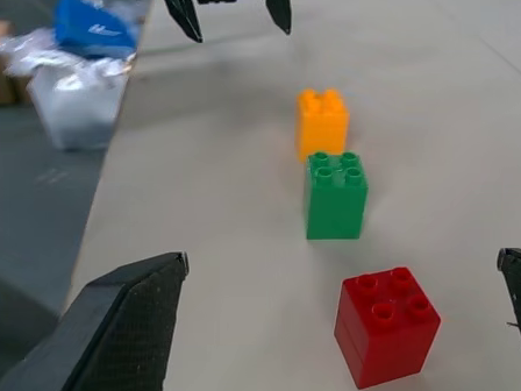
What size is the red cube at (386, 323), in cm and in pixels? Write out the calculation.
Actual size ≈ 4.8 cm
Opposite edges: (372, 274), (402, 376)
Apparent size = √((402 − 372)² + (376 − 274)²) = 106 px
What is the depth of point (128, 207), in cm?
27.9
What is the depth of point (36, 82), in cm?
130.1
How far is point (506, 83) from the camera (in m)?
0.474
